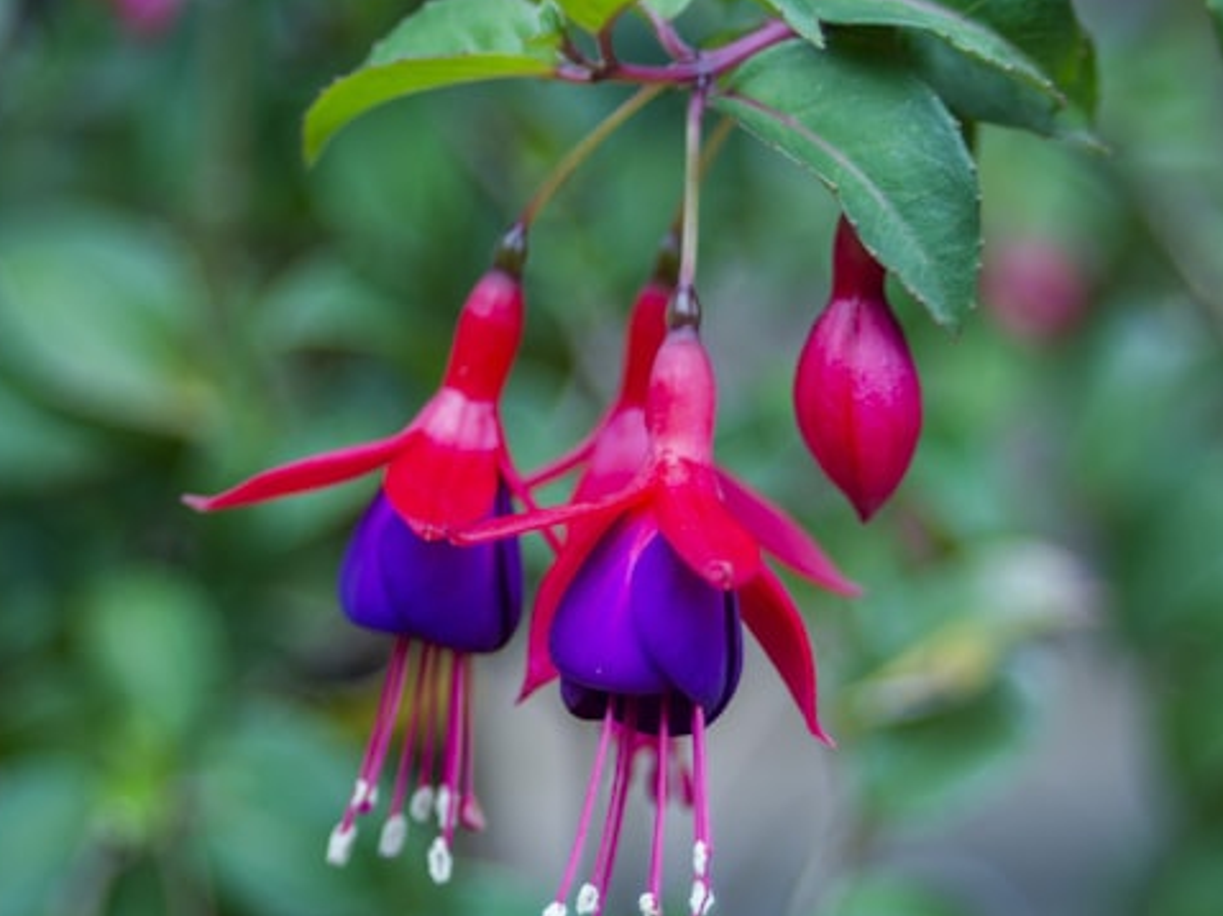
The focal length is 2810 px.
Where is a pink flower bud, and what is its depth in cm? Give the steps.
Position in the image: (858, 382)
Edge pixels: (848, 221), (866, 518)
Size in the image = √((866 − 848)² + (518 − 221)²) = 298 px
Real size ≈ 2.7 cm
Distance = focal length × real size ÷ size in the image = 2810 × 2.7 ÷ 298 = 25.5 cm
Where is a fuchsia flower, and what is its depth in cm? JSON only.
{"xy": [661, 628], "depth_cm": 24.3}
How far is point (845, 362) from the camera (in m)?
0.257
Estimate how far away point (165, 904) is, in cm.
41.6
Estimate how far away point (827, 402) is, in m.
0.257
